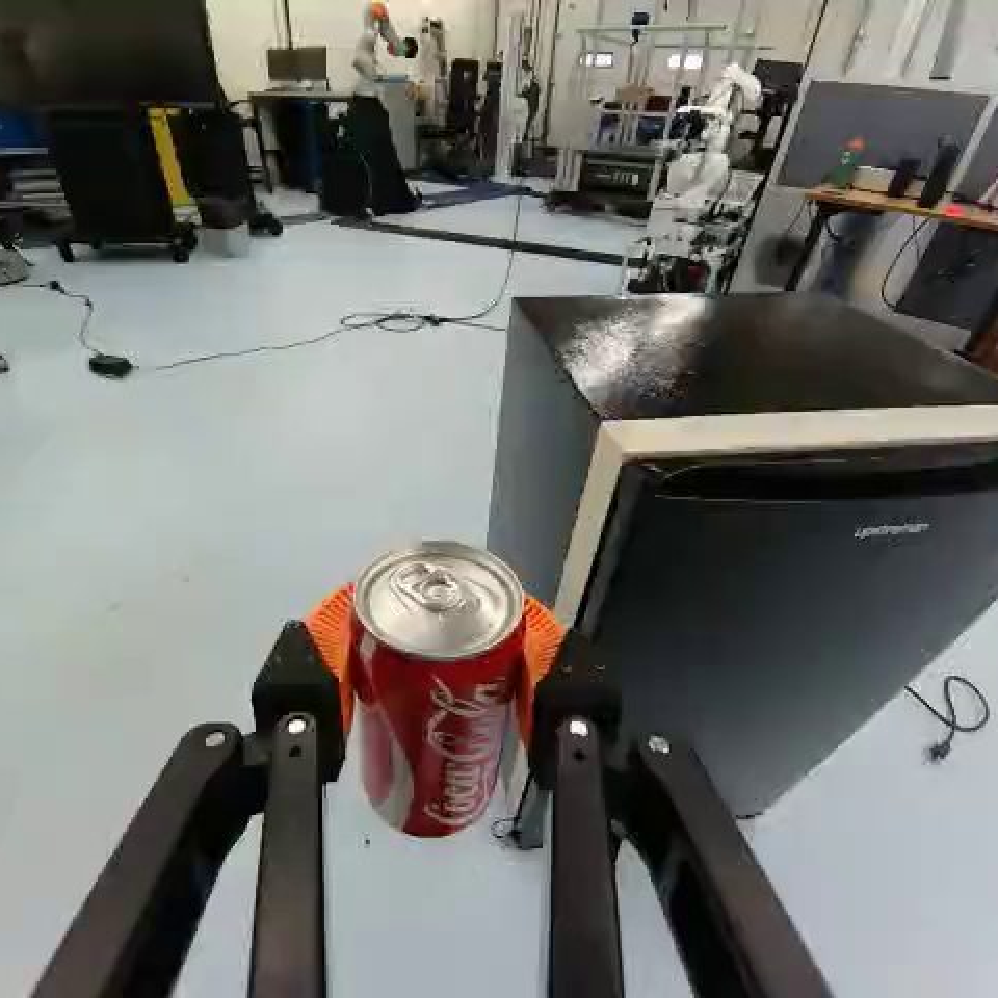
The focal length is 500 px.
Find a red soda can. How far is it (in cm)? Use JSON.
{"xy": [433, 753], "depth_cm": 17.1}
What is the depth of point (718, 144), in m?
2.395
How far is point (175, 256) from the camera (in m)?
3.765
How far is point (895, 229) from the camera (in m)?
2.653
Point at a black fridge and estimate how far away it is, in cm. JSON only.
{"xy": [766, 493], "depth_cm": 38.9}
